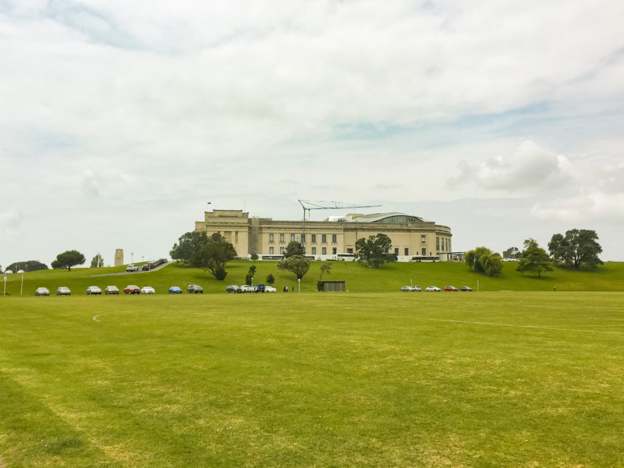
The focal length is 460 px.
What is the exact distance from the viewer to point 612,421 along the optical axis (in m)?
9.28

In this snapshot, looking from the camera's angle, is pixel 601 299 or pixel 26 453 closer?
pixel 26 453

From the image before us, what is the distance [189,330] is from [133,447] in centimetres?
1716

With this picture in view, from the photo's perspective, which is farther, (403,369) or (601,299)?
(601,299)

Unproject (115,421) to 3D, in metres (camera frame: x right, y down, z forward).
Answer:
(-4.07, 3.88, 9.63)

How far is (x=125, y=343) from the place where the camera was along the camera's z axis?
20.5 m

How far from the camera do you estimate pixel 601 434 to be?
8.59 metres

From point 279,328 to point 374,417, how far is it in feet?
52.9

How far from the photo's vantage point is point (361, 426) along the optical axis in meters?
9.23

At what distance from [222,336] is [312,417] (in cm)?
1353

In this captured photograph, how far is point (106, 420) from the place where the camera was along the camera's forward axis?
9.71 meters

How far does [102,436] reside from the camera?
8.81 metres

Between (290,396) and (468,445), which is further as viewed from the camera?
(290,396)

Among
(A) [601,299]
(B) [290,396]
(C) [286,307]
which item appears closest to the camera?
(B) [290,396]

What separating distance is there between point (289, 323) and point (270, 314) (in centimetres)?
685

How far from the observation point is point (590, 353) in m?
17.0

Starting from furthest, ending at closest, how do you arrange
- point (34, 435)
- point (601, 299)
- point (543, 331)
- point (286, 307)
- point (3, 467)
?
1. point (601, 299)
2. point (286, 307)
3. point (543, 331)
4. point (34, 435)
5. point (3, 467)

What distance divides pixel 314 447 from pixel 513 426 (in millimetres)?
3989

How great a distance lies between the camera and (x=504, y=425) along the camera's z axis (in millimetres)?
9164

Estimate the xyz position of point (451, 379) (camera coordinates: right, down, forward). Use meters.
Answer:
(3.92, 4.07, 13.02)

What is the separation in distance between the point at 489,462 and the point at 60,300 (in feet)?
210

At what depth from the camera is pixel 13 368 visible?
15.0m

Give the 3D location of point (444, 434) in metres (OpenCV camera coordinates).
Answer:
(2.49, 3.76, 8.73)
